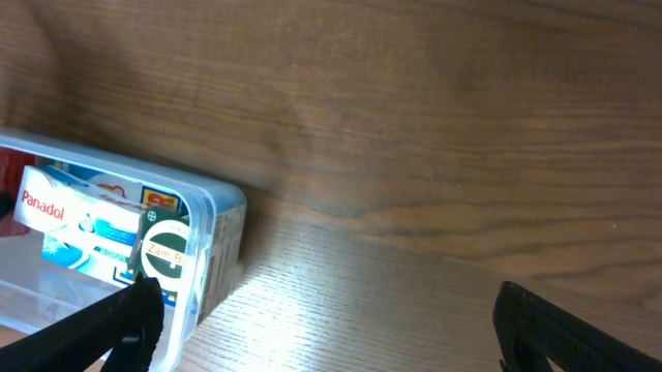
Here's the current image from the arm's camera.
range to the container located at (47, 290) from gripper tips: 365 mm.
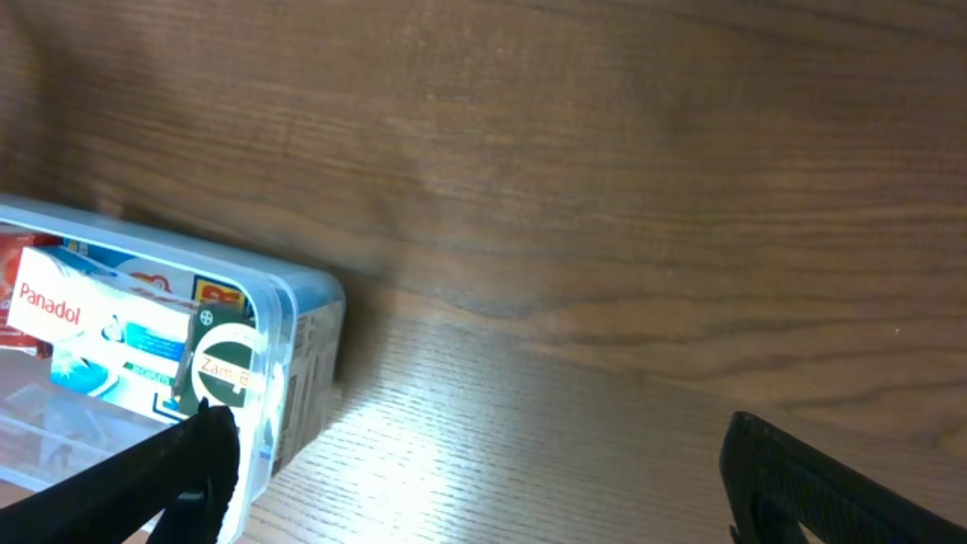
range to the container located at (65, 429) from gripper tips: 361 mm.
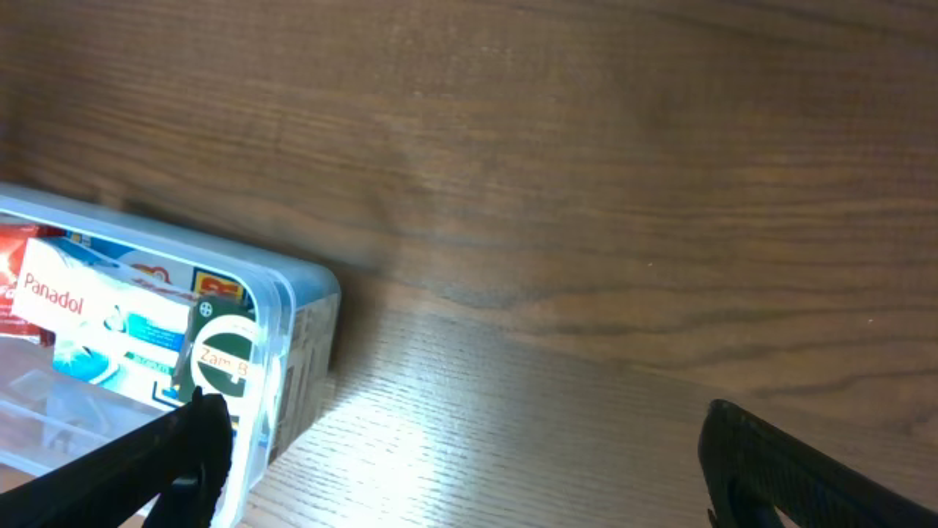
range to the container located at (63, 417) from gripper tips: 362 mm.
